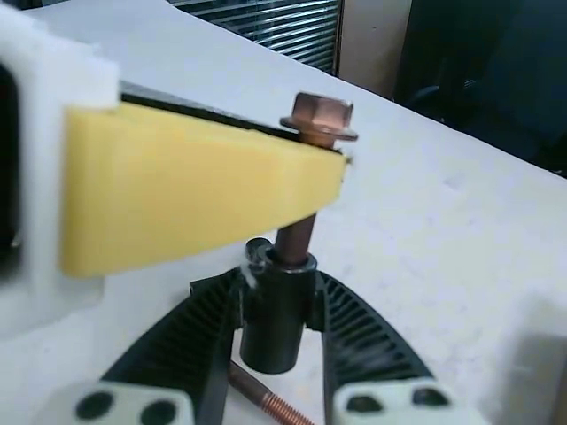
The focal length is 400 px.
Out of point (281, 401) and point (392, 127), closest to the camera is point (281, 401).
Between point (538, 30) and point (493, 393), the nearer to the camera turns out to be point (493, 393).
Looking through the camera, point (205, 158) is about 6.1 cm away.
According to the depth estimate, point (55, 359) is 20.6 cm from the camera.
